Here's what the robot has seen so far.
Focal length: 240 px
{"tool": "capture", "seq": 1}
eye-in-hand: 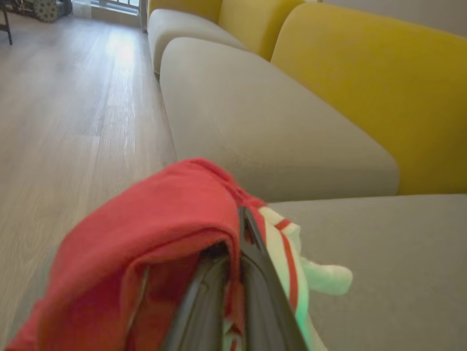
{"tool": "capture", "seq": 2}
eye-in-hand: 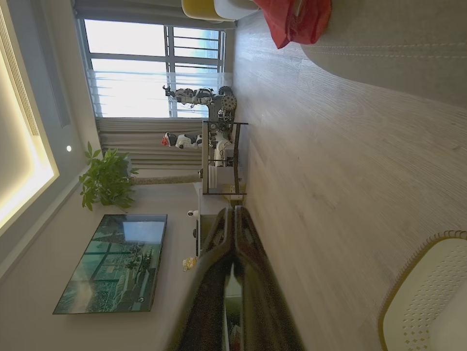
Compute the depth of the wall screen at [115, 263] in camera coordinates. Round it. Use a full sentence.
The image puts the wall screen at [115, 263] at a depth of 93 inches.

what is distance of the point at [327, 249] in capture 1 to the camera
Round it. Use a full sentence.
Looking through the camera, the point at [327, 249] in capture 1 is about 11 inches away.

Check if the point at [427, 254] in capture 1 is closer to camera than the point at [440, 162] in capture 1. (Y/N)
Y

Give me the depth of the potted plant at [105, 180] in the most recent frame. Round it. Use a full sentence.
In camera coordinates, the potted plant at [105, 180] in the most recent frame has a depth of 132 inches.

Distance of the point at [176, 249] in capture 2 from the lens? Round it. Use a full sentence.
The point at [176, 249] in capture 2 is at a depth of 100 inches.

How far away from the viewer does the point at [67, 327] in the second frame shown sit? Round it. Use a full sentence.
The camera's distance to the point at [67, 327] in the second frame shown comes out to 74 inches.

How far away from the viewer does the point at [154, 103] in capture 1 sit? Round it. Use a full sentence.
Looking through the camera, the point at [154, 103] in capture 1 is about 53 inches away.

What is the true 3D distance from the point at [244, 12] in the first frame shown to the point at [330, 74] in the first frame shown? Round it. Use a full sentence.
A straight line from the point at [244, 12] in the first frame shown to the point at [330, 74] in the first frame shown would be 44 inches long.

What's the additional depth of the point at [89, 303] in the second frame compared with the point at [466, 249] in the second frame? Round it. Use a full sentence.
With the point at [466, 249] in the second frame set to zero depth, the point at [89, 303] in the second frame sits at 67 inches.

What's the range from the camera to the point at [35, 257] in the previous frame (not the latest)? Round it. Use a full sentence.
The depth of the point at [35, 257] in the previous frame (not the latest) is 22 inches.

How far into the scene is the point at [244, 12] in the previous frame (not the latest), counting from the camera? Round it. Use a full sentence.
Relative to the camera, the point at [244, 12] in the previous frame (not the latest) sits at a depth of 68 inches.

